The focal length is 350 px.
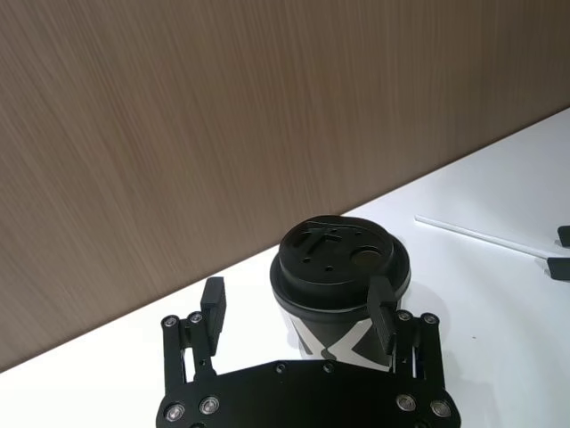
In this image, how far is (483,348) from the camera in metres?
0.257

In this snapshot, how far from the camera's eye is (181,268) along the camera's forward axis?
0.392 meters

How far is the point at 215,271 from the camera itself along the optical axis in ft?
1.360

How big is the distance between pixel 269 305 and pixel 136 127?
20.8 centimetres

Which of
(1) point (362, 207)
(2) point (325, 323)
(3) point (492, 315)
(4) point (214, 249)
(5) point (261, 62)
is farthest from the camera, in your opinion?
(1) point (362, 207)

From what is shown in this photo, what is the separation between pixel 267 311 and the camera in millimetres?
343

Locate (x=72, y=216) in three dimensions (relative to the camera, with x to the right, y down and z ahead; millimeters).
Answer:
(-193, 1, 317)

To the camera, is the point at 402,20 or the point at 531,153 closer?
the point at 402,20

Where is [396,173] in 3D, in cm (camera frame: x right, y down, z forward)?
(15.6, -5.9, 48.7)

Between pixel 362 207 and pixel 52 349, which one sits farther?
pixel 362 207

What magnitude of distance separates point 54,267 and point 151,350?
0.396 ft

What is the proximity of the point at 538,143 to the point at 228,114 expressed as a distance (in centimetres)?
48.2

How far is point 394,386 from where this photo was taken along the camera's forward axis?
11.3 cm

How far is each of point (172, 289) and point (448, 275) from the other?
0.291 meters

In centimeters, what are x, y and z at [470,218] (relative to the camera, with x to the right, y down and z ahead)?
(21.1, 0.4, 39.5)

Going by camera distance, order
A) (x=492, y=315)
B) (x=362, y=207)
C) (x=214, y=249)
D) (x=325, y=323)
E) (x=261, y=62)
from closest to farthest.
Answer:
(x=325, y=323) → (x=492, y=315) → (x=261, y=62) → (x=214, y=249) → (x=362, y=207)

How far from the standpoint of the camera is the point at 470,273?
12.75 inches

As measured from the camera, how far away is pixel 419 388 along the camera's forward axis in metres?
0.112

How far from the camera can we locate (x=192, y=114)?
332 mm

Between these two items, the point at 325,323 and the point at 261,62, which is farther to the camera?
the point at 261,62

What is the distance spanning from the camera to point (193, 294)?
0.390 meters

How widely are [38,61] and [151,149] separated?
10.5cm

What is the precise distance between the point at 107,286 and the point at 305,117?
27.7 cm
